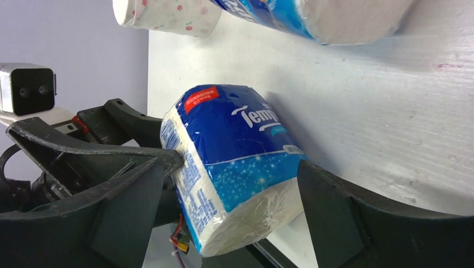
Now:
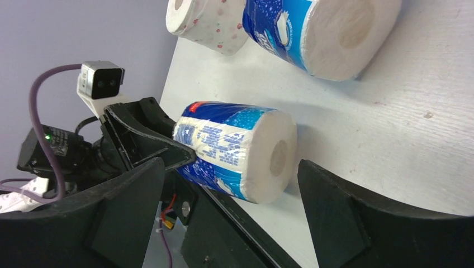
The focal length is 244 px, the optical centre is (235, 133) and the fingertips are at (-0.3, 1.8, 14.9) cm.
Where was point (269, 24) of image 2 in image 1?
out of view
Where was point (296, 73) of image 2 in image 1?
[295, 43]
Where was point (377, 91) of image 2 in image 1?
[437, 46]
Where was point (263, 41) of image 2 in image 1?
[233, 5]
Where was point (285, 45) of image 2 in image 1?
[266, 2]
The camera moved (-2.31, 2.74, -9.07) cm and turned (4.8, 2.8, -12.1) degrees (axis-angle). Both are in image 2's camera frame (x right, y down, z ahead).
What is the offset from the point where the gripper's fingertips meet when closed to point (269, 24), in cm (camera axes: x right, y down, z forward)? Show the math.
Same point in image 1: out of view, so can't triangulate
Estimated depth: about 22.9 cm
Right of the camera = (x - centre x) * depth / focal length = (269 - 235) * 22.9 / 244 = 3.2 cm
Down from the camera = (y - centre y) * depth / focal length = (24 - 133) * 22.9 / 244 = -10.2 cm
From the fingertips = (right, down, depth) - fingertips = (3.2, -10.2, 22.9) - (-0.3, 1.8, 14.9) = (3.5, -12.0, 8.0) cm
Is that point where the fingertips would close? no
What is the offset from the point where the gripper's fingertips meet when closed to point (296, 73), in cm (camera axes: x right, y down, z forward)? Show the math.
Same point in image 1: (295, 43)
Lens distortion: small
Corrected for the turn = (295, 43) rotated by (-4.8, -2.8, 12.1) degrees = (296, 79)
Parallax in y = 79 - 73 = 6 px, too small to triangulate
Estimated depth: about 31.9 cm
Right of the camera = (x - centre x) * depth / focal length = (296 - 235) * 31.9 / 244 = 8.0 cm
Down from the camera = (y - centre y) * depth / focal length = (73 - 133) * 31.9 / 244 = -7.8 cm
From the fingertips = (right, down, depth) - fingertips = (8.0, -7.8, 31.9) - (-0.3, 1.8, 14.9) = (8.3, -9.6, 17.0) cm
Is that point where the fingertips would close? no
